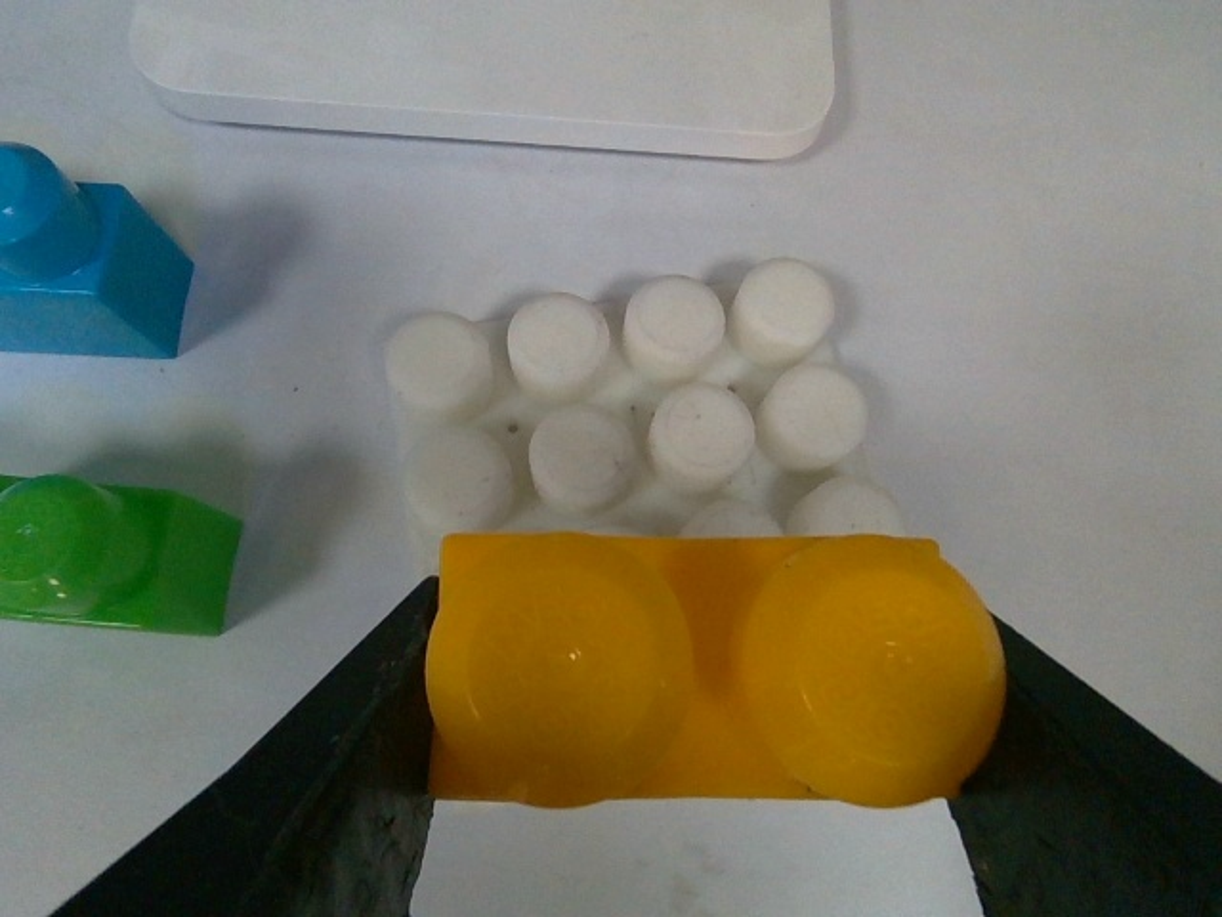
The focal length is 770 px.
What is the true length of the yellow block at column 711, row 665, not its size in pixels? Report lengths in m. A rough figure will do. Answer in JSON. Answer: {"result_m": 0.06}
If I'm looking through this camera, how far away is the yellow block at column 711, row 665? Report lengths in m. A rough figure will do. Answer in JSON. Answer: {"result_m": 0.08}
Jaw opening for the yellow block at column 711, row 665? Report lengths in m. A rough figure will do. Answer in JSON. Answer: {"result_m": 0.03}
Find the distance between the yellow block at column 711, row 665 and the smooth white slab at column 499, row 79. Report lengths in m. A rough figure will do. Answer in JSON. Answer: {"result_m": 0.21}
